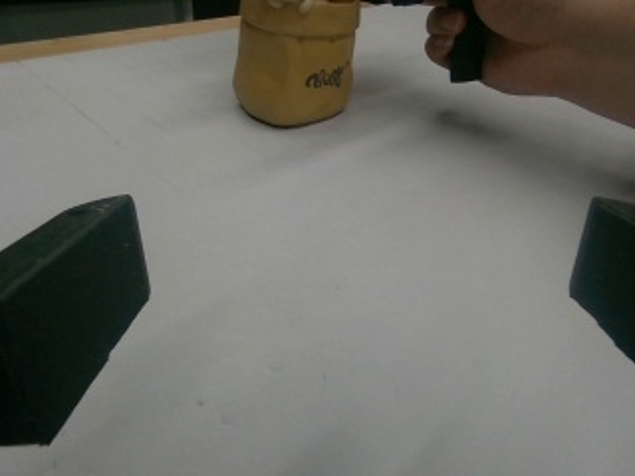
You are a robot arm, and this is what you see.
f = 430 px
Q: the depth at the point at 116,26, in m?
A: 1.583 m from the camera.
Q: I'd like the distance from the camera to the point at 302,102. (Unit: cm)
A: Approximately 28.2 cm.
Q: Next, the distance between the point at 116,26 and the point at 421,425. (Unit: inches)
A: roughly 71.9 in
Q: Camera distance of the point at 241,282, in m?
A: The depth is 0.186 m.
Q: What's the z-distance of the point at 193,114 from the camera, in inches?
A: Around 11.7 in.
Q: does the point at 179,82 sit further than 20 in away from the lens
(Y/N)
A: N
